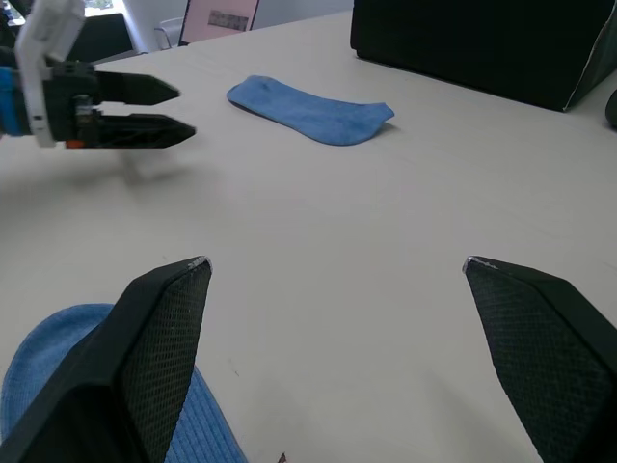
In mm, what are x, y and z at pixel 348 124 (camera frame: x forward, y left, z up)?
(372, -40, 103)

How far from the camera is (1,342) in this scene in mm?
198

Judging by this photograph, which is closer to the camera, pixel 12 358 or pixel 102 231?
pixel 12 358

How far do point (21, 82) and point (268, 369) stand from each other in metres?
0.268

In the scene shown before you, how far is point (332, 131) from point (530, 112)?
0.782 ft

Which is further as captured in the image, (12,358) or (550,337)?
(12,358)

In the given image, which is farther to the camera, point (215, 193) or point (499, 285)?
point (215, 193)

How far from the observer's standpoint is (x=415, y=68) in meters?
0.521

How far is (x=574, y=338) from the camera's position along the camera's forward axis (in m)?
0.062

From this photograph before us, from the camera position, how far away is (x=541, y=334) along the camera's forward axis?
0.071 meters

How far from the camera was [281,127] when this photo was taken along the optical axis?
1.295 ft

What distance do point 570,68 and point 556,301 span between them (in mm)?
430

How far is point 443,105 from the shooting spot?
1.420 ft

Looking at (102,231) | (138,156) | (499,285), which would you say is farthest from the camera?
(138,156)

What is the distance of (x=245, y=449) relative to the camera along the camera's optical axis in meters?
0.157

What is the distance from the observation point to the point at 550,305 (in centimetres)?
6.8

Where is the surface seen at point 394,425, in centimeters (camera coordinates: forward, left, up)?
(15.7, -3.7, -8.3)

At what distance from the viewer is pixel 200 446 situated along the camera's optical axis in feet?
0.501

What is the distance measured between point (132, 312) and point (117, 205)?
25.9cm

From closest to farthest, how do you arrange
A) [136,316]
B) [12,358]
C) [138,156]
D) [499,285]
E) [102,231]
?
[136,316] < [499,285] < [12,358] < [102,231] < [138,156]

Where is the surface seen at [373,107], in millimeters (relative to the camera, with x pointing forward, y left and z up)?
(396, -69, 128)

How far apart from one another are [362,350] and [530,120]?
35.5 centimetres

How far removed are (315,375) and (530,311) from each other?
0.128 metres
